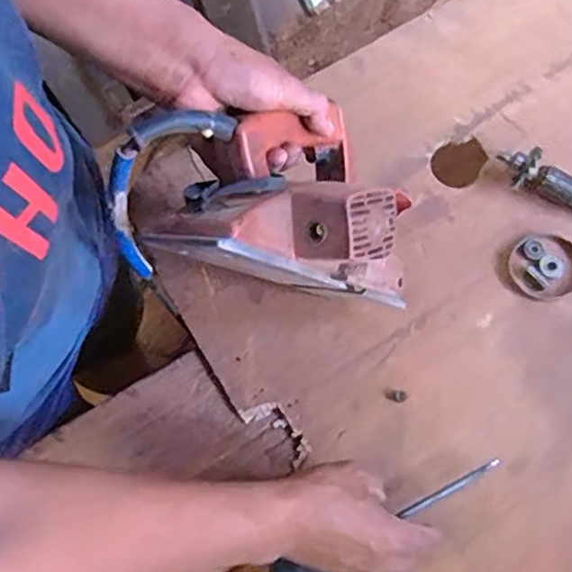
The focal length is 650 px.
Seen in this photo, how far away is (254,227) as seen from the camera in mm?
433

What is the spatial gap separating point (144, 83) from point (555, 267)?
457 millimetres

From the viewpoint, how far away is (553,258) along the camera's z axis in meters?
0.679

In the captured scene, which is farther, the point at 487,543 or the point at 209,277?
the point at 209,277

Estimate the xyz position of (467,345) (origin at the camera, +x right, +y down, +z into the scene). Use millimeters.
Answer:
(187, 61, 675)

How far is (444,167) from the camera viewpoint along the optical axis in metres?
0.722

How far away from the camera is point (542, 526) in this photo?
0.623 metres

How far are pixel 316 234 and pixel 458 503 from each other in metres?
0.332

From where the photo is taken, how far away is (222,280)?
2.278 ft

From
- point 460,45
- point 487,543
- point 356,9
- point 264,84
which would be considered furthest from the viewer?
point 356,9

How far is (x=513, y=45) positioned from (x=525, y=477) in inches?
19.46

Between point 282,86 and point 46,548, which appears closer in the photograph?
point 46,548

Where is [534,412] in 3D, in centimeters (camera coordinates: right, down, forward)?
(24.8, 12.6, 65.5)

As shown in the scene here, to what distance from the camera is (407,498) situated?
61.9 centimetres

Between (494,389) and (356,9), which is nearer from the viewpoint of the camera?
(494,389)

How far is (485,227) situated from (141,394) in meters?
0.403

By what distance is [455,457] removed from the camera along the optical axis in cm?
63.5

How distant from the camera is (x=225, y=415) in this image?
0.662 m

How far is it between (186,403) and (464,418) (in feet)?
0.921

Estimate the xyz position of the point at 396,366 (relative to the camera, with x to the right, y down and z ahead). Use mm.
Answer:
(113, 81, 664)

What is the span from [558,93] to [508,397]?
0.358 metres

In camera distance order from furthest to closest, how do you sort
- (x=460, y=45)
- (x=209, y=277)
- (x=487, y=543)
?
(x=460, y=45), (x=209, y=277), (x=487, y=543)

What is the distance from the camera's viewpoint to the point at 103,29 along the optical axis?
17.14 inches
